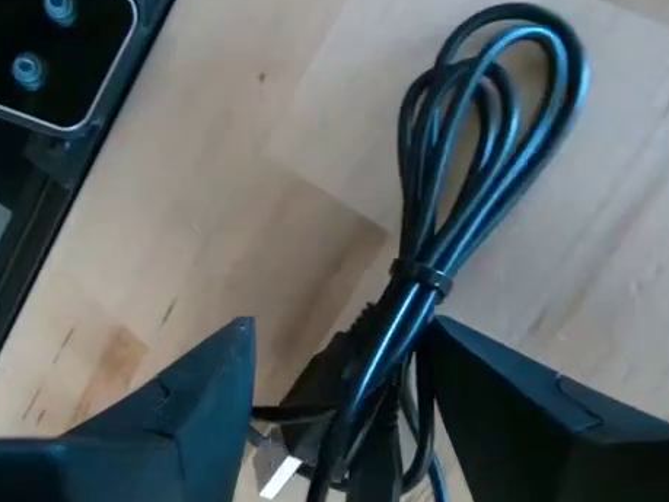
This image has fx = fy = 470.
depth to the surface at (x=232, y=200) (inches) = 5.3
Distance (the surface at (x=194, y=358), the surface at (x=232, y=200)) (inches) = 2.5
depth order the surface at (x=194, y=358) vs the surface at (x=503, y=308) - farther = surface at (x=503, y=308)
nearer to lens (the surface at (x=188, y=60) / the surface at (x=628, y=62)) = surface at (x=628, y=62)
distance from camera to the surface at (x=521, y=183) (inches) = 4.2
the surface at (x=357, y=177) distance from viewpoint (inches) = 4.9
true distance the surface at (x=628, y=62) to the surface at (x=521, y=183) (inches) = 1.4
